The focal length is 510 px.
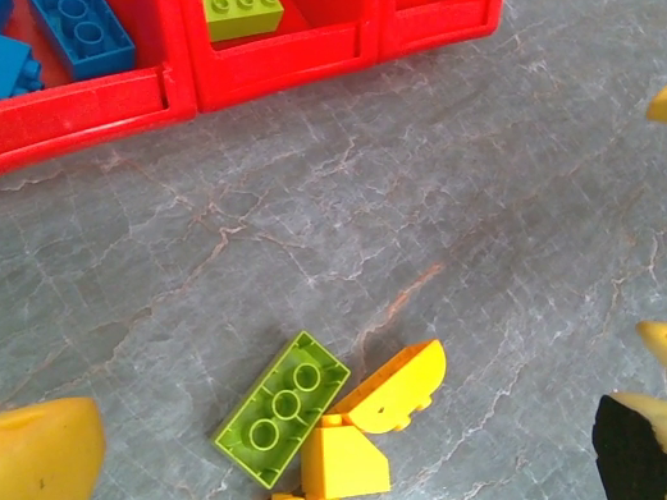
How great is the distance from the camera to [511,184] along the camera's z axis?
14.30 inches

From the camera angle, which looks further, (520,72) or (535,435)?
(520,72)

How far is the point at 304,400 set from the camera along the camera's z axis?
0.24 meters

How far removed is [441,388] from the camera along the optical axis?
0.29 m

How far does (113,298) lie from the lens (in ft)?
0.78

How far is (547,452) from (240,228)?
22.5 cm

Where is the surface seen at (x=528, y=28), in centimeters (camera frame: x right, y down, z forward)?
(17.2, -19.6, 43.5)

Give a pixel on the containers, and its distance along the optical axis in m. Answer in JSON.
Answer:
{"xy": [274, 62], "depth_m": 0.262}

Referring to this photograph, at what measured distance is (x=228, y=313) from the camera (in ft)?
0.84

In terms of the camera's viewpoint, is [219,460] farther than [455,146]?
No

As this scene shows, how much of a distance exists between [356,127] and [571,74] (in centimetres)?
24.0

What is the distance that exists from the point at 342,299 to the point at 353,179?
7.7cm

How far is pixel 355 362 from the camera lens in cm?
27.3

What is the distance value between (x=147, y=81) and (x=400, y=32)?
158mm

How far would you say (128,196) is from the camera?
9.99 inches

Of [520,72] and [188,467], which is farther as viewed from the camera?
[520,72]

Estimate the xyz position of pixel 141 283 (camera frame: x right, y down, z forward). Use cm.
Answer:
(-9.2, 1.6, 24.3)

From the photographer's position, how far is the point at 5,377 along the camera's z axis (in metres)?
0.21
